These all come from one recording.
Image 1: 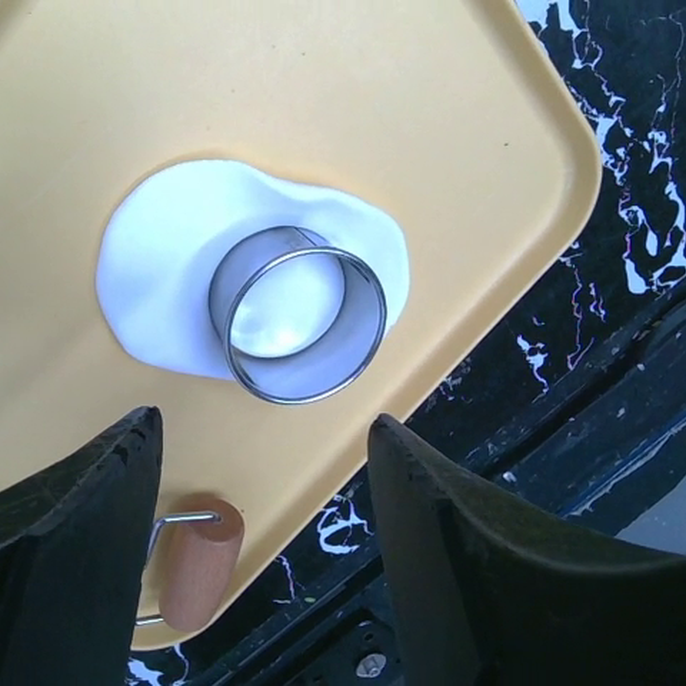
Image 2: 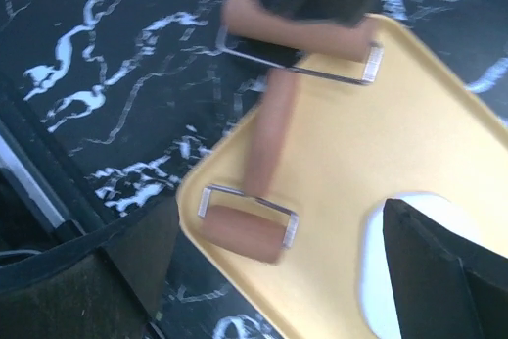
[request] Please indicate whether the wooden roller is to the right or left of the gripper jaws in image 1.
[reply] Left.
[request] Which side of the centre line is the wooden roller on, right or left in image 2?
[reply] Right.
